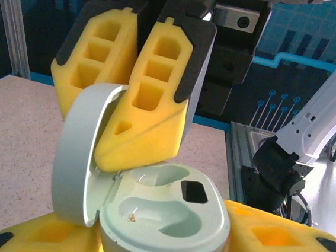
**Question:** How far off is the spot at pixel (104, 56) from whoever took this picture? Give it in m.
**Answer:** 0.096

**Question:** How far off is the spot at pixel (335, 222) from whoever took this picture? Give it in m.
**Answer:** 0.495

**Question:** How far off is the pale green charging case @ (166, 219) from whoever took this picture? Give it in m.
**Answer:** 0.070

**Question:** How far off is the spot at pixel (92, 38) from whoever took this picture? Give it in m.
**Answer:** 0.094

**Question:** How far off is the spot at pixel (156, 174) from whoever took this picture? Give it in m.
**Answer:** 0.096

**Question:** How far off is the spot at pixel (93, 17) from whoever took this picture? Give it in m.
**Answer:** 0.099

**Question:** For this image, determine the depth of the spot at pixel (41, 109). Give it in m.
**Answer:** 0.603

